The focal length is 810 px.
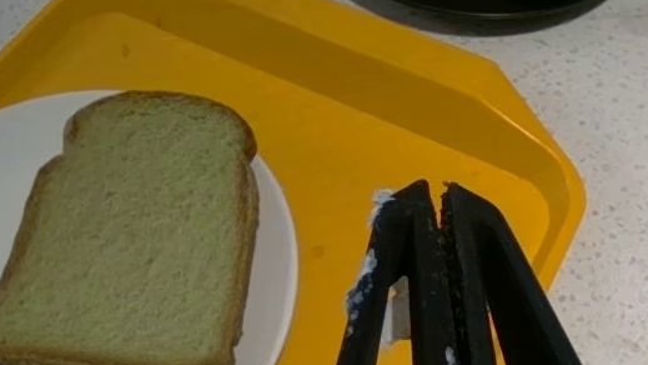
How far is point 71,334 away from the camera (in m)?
0.330

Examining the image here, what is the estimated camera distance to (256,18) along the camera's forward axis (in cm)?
42.4

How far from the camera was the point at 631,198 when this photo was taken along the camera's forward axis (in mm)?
383

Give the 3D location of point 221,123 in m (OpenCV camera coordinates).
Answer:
(-0.046, -0.026, 0.372)

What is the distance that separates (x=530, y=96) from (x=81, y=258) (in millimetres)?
236

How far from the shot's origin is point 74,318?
0.335m

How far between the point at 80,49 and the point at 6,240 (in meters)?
0.125

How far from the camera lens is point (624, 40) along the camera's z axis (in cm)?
43.9

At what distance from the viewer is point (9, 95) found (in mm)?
432

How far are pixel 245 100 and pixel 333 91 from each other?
46mm

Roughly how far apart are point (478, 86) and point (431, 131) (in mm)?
33

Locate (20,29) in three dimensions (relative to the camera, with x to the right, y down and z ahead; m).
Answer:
(-0.168, -0.084, 0.465)

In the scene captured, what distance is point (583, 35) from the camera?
442mm

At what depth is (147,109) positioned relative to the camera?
15.01 inches

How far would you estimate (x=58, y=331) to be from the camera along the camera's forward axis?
33.1cm

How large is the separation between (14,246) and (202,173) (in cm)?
8.6

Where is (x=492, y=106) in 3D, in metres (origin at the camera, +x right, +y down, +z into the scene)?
(0.080, -0.035, 0.384)
